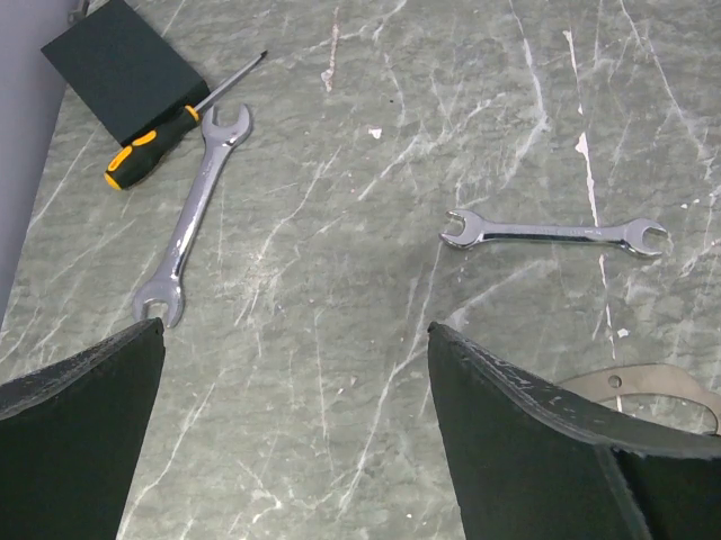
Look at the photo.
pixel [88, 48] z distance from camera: 46.1 cm
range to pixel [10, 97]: 43.7 cm
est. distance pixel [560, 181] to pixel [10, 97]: 51.3 cm
